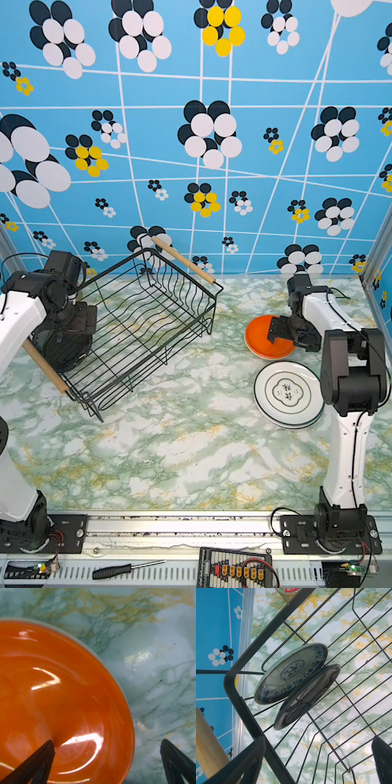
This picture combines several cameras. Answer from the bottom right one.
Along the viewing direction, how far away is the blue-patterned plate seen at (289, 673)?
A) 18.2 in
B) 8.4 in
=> B
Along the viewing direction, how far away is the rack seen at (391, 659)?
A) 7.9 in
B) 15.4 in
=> A
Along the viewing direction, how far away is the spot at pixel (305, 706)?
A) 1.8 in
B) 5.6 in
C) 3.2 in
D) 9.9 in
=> D
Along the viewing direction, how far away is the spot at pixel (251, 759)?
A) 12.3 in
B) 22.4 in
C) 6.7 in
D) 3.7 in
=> D
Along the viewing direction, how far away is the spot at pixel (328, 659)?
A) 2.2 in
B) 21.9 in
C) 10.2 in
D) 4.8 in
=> C
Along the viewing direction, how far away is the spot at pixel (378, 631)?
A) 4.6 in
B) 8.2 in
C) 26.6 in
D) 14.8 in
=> B
